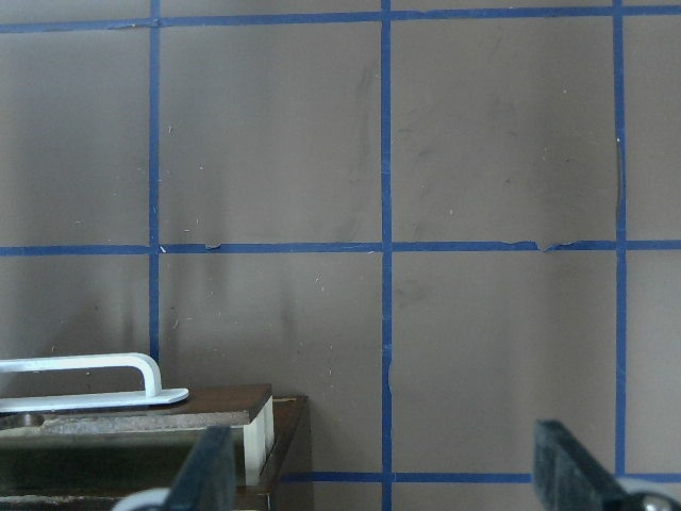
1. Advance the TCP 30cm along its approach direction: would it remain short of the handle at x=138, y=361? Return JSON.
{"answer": false}
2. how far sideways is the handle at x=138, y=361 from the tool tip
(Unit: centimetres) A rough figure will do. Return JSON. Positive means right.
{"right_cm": -18}
